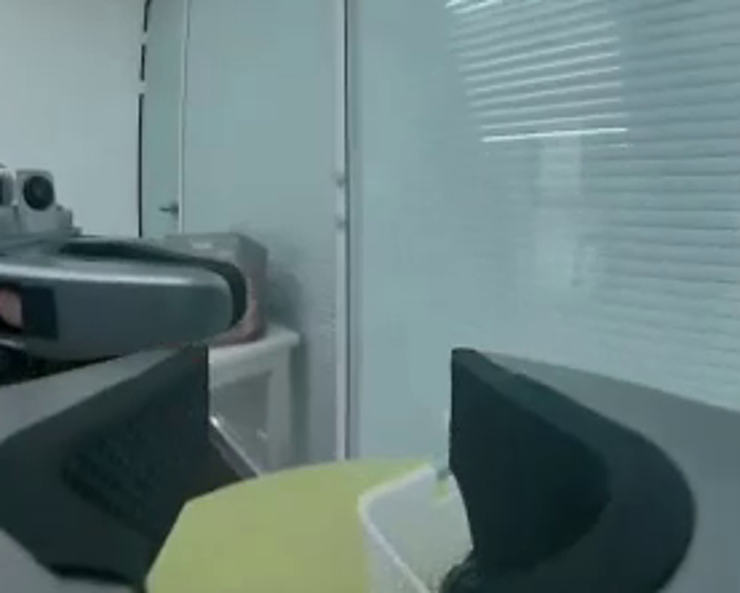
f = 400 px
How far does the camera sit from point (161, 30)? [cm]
I'd estimate 164.5 centimeters.

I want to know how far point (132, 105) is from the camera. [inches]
Approximately 79.8 inches.

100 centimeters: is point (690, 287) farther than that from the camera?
No

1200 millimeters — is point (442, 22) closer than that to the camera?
Yes

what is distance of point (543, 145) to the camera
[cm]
Approximately 57.1 centimeters.

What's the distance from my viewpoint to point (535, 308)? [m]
Its depth is about 0.663 meters.

